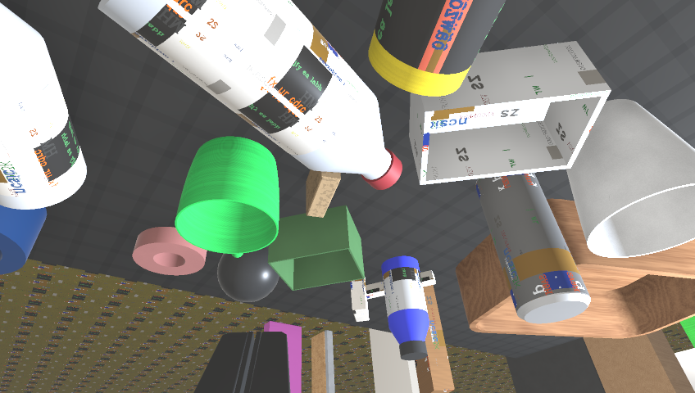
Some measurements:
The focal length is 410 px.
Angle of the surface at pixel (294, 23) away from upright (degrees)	14 degrees
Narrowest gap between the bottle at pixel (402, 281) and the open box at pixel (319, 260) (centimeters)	6.3 cm
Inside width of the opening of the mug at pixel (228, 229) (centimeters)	7.3 cm
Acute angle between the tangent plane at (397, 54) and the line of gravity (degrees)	45 degrees
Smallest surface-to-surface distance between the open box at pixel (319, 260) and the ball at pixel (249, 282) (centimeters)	0.6 cm
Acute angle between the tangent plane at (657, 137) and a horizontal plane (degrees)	81 degrees
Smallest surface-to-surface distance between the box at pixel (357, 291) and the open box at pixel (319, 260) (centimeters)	5.8 cm
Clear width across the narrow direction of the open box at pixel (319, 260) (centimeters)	6.5 cm
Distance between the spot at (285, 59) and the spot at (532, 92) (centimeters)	15.0 cm
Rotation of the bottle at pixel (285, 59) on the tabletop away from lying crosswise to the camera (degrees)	53 degrees
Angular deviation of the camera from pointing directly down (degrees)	53 degrees
